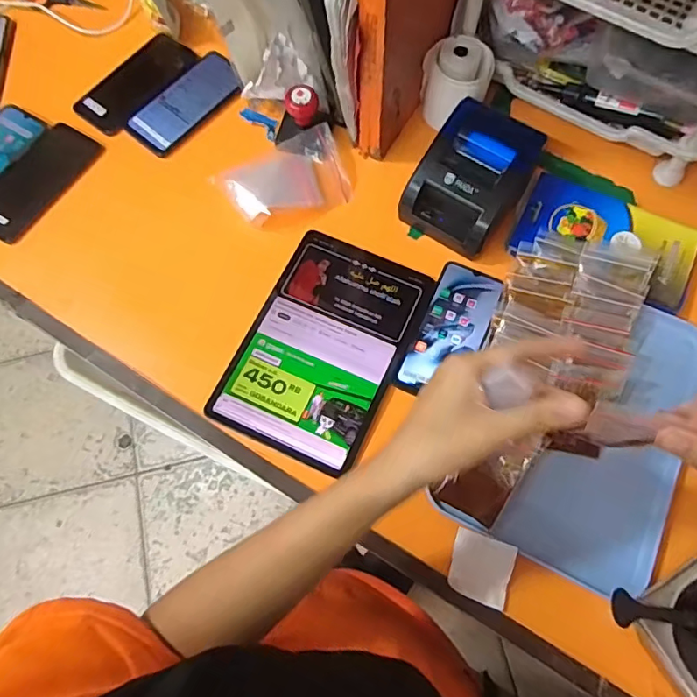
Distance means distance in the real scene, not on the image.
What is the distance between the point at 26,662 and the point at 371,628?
27.3 cm

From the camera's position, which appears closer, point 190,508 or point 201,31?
point 201,31

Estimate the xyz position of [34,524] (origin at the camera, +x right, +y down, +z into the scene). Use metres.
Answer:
(-0.809, 0.455, 1.321)

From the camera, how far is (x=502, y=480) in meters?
0.485

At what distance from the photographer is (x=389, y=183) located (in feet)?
2.119

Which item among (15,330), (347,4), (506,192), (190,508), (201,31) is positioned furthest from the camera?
(15,330)

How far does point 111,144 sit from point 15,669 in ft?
1.922

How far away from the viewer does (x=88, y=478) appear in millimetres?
1368

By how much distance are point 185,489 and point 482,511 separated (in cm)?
104.2

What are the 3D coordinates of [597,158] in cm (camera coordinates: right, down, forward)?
(31.9, -24.3, 65.6)

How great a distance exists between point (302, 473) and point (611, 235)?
43.9 cm

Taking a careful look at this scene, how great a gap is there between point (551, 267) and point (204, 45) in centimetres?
54.9

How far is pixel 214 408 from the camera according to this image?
53.6 cm

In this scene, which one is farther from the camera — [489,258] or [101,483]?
[101,483]

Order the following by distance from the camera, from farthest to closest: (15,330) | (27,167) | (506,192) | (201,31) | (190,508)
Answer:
(15,330)
(190,508)
(201,31)
(27,167)
(506,192)

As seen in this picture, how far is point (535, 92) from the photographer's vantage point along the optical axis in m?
0.647

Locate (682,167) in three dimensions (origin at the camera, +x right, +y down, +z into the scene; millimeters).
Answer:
(403, -218, 618)

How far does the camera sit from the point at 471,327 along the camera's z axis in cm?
57.1

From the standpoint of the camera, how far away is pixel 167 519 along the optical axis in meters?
1.320

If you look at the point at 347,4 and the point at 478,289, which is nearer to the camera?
the point at 347,4

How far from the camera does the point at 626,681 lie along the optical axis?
17.66 inches

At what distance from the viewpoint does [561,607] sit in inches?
18.80

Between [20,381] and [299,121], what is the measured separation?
4.115 ft
